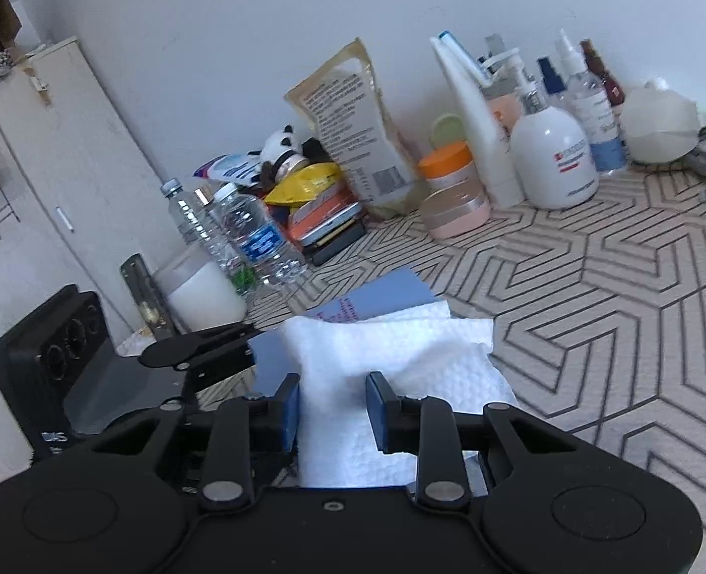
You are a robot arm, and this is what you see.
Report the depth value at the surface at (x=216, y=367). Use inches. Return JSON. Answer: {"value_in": 8.8}
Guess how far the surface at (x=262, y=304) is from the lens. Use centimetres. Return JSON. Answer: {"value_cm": 50.1}
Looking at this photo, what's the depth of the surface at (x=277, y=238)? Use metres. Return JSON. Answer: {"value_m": 0.487}
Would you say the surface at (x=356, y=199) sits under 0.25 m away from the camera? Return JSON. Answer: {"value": false}
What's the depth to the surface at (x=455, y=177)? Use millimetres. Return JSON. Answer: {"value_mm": 405}
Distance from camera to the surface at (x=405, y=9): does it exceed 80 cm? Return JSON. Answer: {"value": false}
